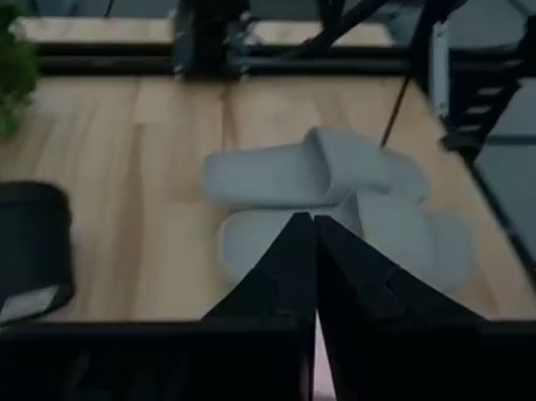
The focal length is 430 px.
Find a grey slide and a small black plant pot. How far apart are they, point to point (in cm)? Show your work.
Grey slide: at (305, 174), depth ≈ 48.4 cm
Small black plant pot: at (2, 226), depth ≈ 37.4 cm
Offset across the image ≈ 27.6 cm
Depth offset = 48.4 − 37.4 = 11.0 cm
Straight-line distance = √(offset across the image² + depth offset²) = √(27.6² + 11.0²) = 29.7 cm
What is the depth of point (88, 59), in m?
0.708
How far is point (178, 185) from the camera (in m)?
0.557
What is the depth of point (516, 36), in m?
2.734
